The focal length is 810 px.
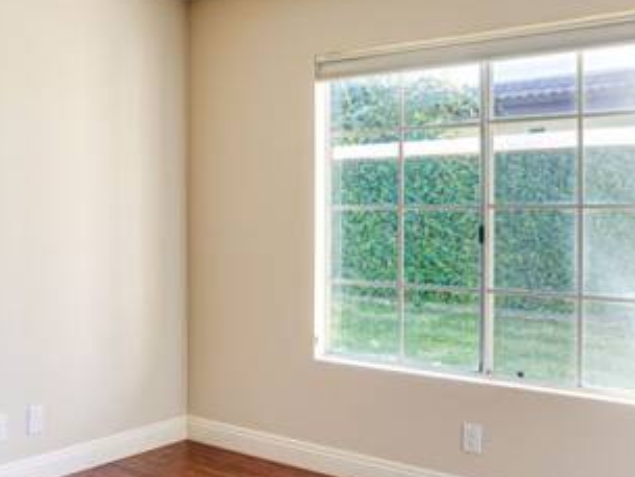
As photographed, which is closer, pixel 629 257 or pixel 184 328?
pixel 629 257

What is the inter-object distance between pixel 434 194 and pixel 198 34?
1.68 metres

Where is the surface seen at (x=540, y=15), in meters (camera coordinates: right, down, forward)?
(0.89, -0.93, 3.58)

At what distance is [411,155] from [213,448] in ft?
6.34

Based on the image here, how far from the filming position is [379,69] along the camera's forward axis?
4.01m

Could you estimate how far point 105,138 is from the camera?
4135 millimetres

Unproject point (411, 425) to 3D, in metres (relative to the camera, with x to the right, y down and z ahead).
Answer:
(0.40, 0.86, 3.94)

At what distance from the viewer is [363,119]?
4154 millimetres

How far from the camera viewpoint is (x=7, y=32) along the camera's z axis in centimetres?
357

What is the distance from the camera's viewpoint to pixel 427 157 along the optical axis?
3.96 meters

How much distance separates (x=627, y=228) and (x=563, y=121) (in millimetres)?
498

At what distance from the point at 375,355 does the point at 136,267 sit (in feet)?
4.39

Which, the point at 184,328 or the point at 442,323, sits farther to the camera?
the point at 184,328

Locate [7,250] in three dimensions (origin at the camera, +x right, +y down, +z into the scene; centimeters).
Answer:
(-146, 6, 361)

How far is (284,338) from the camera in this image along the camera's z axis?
433 centimetres

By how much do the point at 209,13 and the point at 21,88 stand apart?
1.32 m

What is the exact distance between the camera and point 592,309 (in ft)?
11.8

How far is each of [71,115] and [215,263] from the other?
3.91 feet

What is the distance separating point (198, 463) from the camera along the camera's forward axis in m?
4.23

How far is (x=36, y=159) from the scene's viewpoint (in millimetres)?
3749
